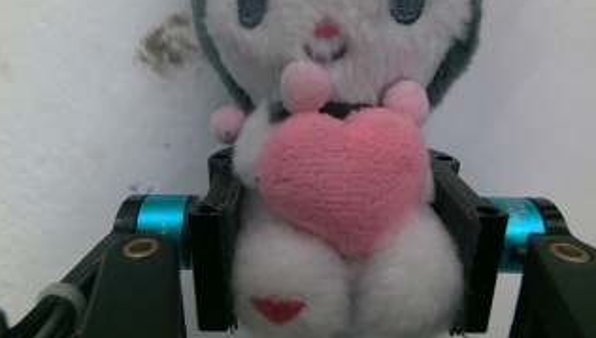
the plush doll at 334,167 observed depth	2.9 inches
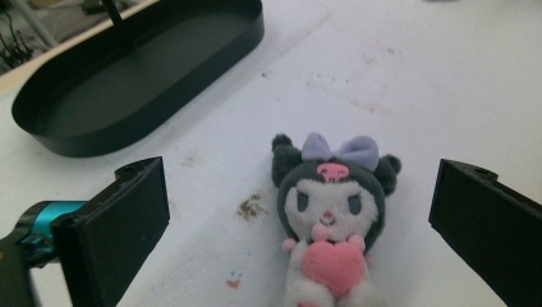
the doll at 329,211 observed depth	5.9 inches
